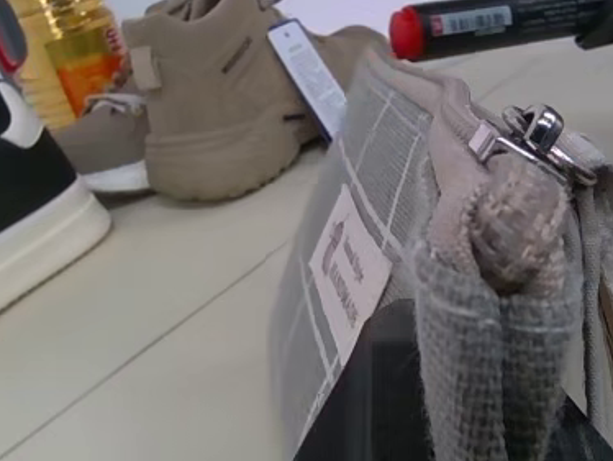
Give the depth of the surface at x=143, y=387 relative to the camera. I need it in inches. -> The camera is 11.1 in from the surface at x=143, y=387.
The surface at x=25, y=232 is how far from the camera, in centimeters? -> Somewhere near 40.6 cm.
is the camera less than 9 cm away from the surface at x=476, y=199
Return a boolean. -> true
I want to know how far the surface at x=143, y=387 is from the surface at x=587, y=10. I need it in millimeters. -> The distance is about 228 mm.
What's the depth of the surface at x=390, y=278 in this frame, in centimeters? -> It's 12.3 cm away.
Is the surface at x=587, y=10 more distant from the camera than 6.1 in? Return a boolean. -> true
